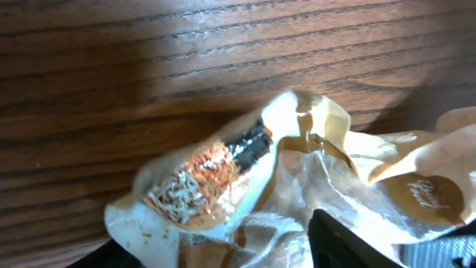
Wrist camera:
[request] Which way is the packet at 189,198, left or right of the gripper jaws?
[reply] Left, no doubt.
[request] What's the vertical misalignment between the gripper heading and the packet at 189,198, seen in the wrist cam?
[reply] That's 2.7 centimetres up, gripper frame.
